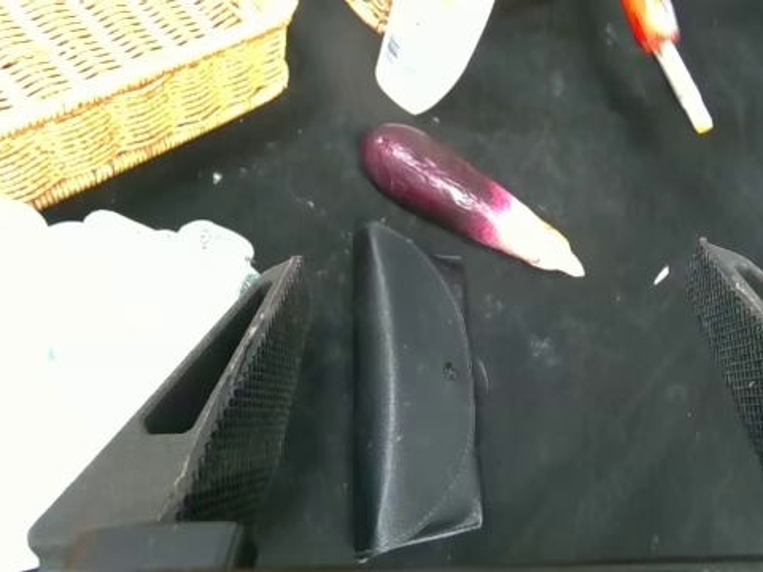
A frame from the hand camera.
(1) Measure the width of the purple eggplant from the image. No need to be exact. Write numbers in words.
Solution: four centimetres
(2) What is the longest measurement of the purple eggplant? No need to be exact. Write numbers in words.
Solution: eighteen centimetres
